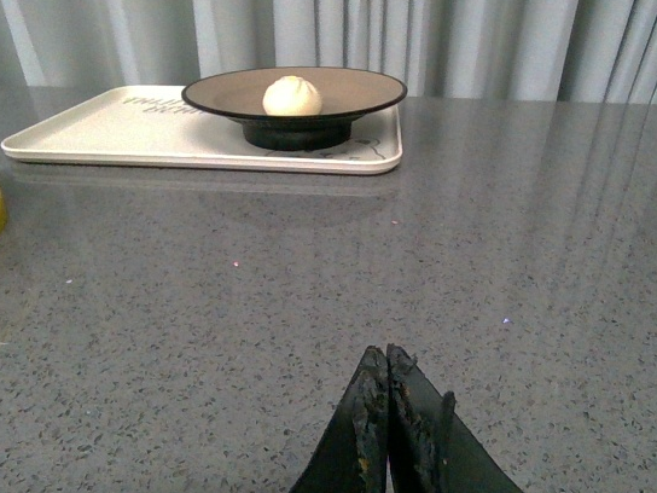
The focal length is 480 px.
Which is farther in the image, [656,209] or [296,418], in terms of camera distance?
[656,209]

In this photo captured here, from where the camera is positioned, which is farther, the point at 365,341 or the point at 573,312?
the point at 573,312

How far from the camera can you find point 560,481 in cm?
17.1

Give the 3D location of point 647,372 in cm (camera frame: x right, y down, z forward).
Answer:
(14.7, 5.8, 21.8)

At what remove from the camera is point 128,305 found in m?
0.262

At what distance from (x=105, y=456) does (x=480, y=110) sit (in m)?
0.579

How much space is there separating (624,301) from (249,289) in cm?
21.1

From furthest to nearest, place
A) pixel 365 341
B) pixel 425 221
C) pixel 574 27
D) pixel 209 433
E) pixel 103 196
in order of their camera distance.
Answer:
pixel 574 27
pixel 103 196
pixel 425 221
pixel 365 341
pixel 209 433

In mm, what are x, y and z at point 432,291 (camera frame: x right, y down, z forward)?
(59, 26, 272)

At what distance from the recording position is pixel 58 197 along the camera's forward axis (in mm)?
383

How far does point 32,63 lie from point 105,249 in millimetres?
561

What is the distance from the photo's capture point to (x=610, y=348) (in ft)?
0.761

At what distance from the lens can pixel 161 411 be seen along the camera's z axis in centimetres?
19.9

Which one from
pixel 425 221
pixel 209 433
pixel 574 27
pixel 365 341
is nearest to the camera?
pixel 209 433

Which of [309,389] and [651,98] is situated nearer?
[309,389]

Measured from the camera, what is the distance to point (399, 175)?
0.425m

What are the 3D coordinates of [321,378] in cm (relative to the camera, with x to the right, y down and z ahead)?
(-0.3, 5.9, 21.4)

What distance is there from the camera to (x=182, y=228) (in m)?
0.336

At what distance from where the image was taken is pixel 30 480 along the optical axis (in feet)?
0.565

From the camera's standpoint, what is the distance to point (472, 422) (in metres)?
0.194

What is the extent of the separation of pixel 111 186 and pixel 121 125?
17.9cm

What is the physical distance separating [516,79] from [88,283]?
0.634 m

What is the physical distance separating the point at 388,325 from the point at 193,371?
0.097 meters
